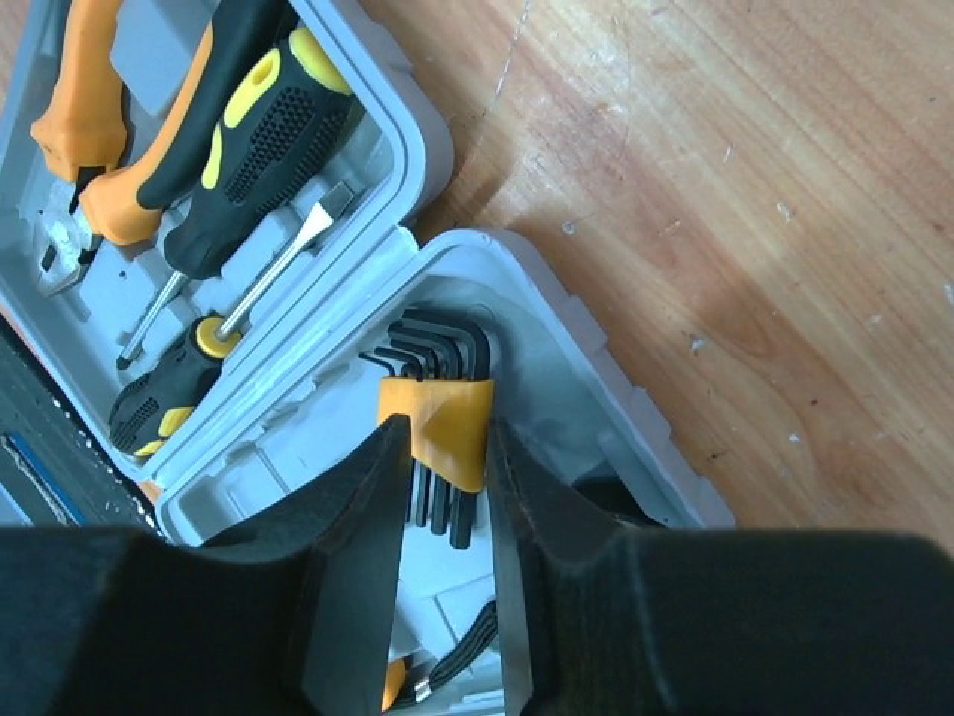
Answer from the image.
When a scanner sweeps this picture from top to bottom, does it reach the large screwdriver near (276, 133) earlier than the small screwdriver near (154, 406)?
yes

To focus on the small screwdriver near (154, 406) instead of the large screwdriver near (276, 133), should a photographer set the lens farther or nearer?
farther

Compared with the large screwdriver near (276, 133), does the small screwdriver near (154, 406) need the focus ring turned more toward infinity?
yes

